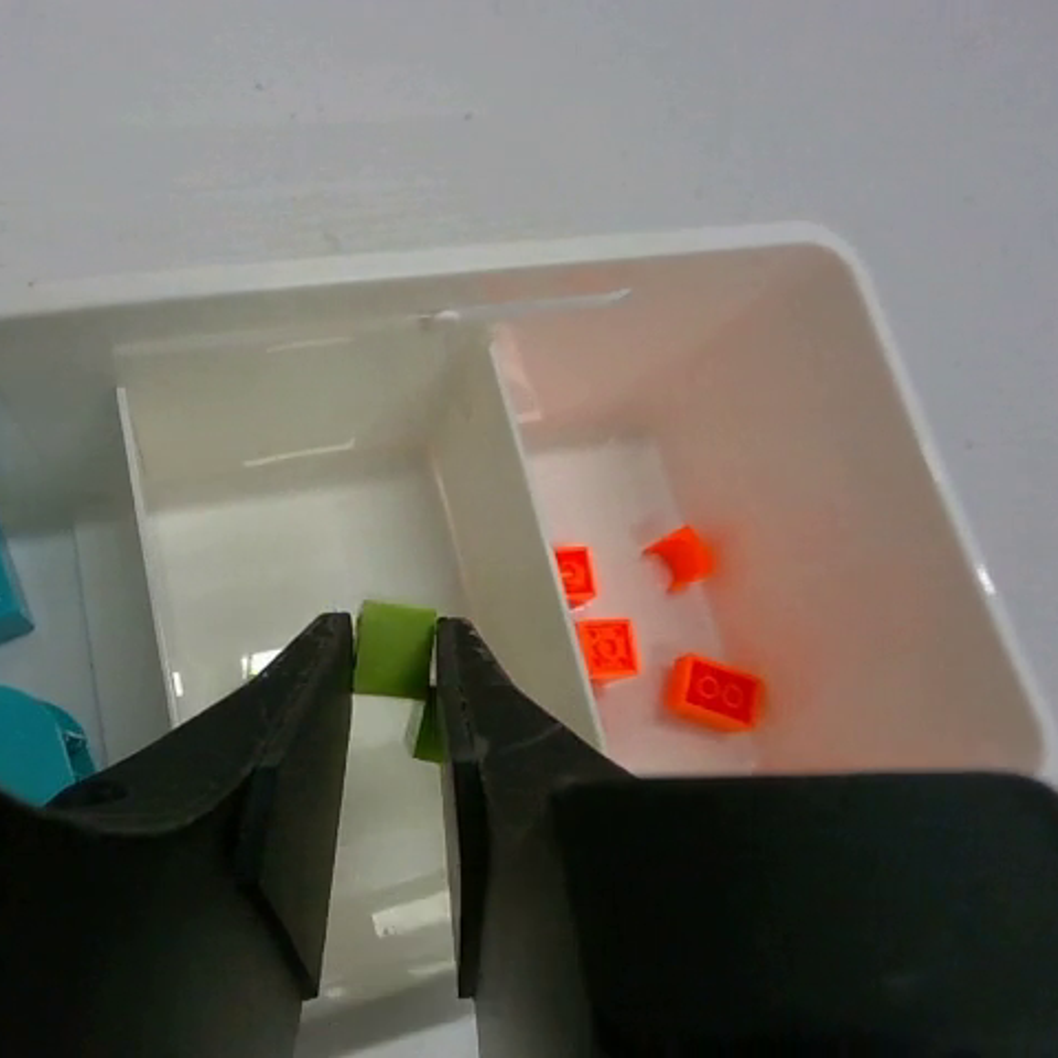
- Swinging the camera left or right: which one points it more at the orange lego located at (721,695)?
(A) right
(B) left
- A
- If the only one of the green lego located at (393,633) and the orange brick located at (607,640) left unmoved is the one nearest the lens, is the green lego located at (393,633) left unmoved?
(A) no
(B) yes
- B
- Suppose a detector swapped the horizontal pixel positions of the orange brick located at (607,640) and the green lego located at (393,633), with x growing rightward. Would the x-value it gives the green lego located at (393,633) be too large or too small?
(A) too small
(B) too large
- B
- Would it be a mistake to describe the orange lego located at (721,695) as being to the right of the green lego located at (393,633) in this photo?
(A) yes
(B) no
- B
